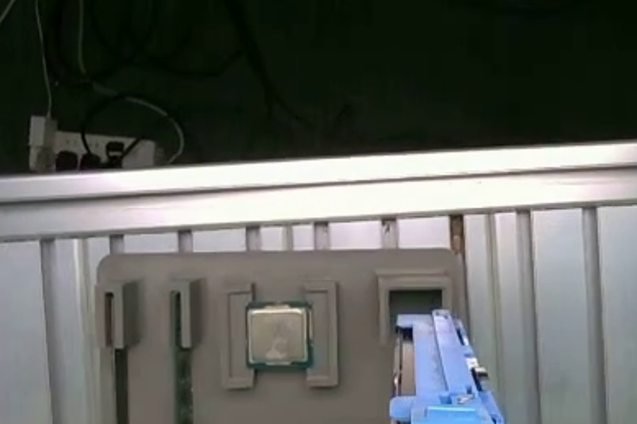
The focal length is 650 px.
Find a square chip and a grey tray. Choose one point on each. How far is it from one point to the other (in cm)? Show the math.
Square chip: pixel (275, 336), depth ≈ 36.2 cm
Grey tray: pixel (208, 423), depth ≈ 37.1 cm
Difference in the image plane ≈ 6.6 cm
Depth difference = 37.1 − 36.2 = 0.9 cm
Straight-line distance = √(difference in the image plane² + depth difference²) = √(6.6² + 0.9²) = 6.7 cm
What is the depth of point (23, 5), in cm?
119.9
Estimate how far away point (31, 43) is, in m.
1.199
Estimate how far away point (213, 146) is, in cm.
120.7
